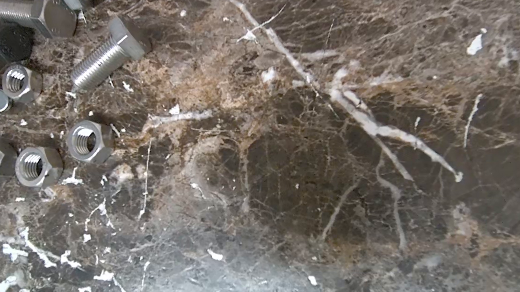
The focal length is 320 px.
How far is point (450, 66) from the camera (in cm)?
17.2
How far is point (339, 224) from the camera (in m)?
0.176
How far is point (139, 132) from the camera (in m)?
0.201
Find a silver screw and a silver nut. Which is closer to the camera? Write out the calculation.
Silver screw: pixel (126, 46), depth ≈ 18.4 cm
Silver nut: pixel (89, 137), depth ≈ 20.4 cm
Compare the depths: 18.4 < 20.4
Answer: silver screw
